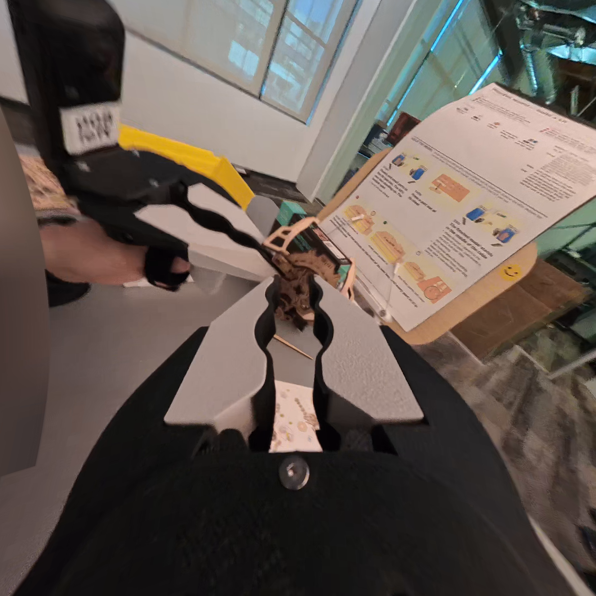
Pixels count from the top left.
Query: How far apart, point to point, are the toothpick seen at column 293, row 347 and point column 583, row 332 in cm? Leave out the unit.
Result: 672
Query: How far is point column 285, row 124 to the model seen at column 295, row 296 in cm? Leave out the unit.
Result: 349
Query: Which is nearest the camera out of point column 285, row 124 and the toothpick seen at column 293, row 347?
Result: toothpick seen at column 293, row 347
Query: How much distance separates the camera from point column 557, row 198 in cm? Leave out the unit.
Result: 34
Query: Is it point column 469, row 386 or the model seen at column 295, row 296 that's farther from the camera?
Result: point column 469, row 386
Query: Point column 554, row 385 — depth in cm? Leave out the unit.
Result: 280
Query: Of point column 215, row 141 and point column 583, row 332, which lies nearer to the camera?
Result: point column 215, row 141
